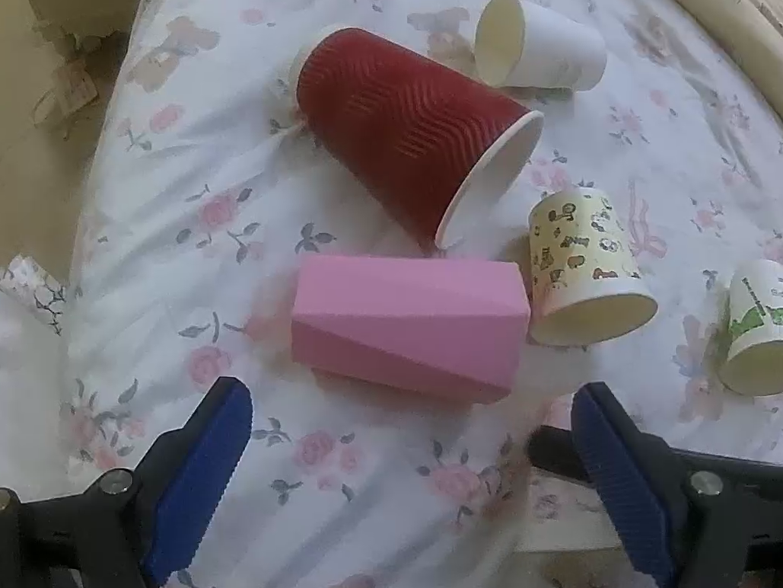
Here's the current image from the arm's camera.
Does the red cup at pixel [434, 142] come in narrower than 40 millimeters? No
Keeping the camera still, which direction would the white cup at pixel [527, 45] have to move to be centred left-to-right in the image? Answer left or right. left
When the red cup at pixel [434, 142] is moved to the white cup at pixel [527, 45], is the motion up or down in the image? up
